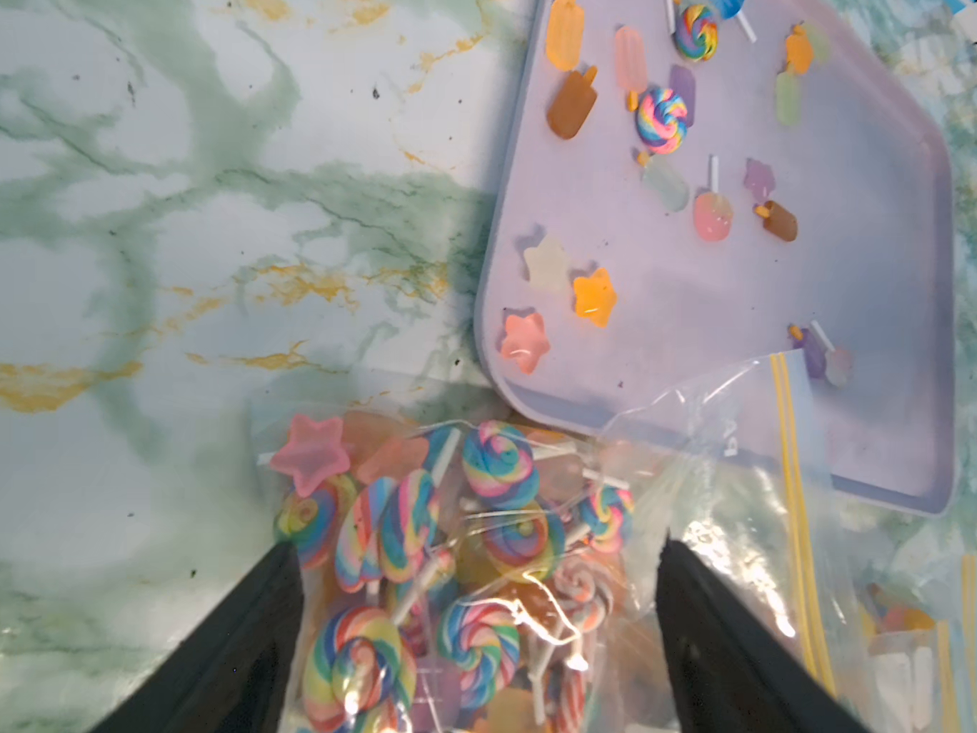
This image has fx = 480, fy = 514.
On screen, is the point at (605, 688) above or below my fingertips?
below

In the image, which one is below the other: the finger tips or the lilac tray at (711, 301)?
the finger tips

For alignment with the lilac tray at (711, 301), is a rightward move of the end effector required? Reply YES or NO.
YES

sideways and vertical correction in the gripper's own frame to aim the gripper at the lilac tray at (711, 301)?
0.120m right, 0.023m down

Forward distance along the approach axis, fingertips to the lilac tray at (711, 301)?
about 0.150m

